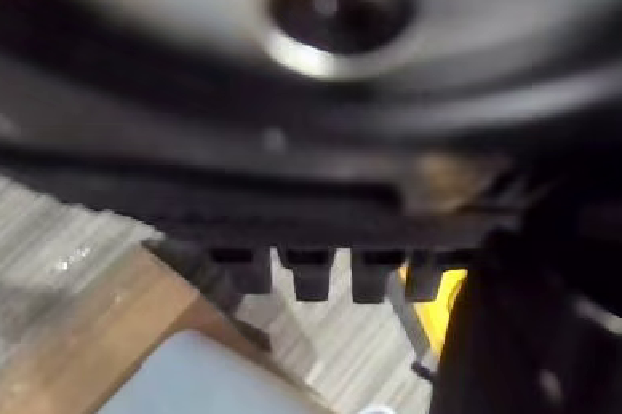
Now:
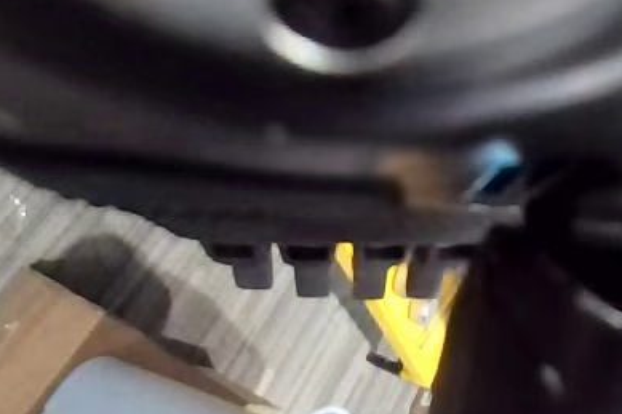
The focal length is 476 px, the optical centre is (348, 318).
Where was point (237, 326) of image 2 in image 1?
[297, 319]
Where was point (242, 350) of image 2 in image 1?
[299, 341]
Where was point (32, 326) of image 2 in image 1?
[139, 297]
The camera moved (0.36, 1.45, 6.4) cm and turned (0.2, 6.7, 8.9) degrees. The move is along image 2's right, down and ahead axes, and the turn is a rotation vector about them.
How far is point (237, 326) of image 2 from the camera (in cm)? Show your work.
Same point in image 1: (297, 319)
Lens distortion: small
With the camera's turn undone = (297, 319) rotated by (-0.2, -6.7, -8.9) degrees = (241, 333)
Shift in y = 333 - 326 = 7 px, too small to triangulate
Depth by eye ~ 95.6 cm
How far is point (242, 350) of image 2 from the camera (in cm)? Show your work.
Same point in image 1: (299, 341)
Lens distortion: small
With the camera's turn undone = (299, 341) rotated by (-0.2, -6.7, -8.9) degrees = (246, 355)
Shift in y = 355 - 350 = 5 px, too small to triangulate
Depth by eye ~ 98.4 cm
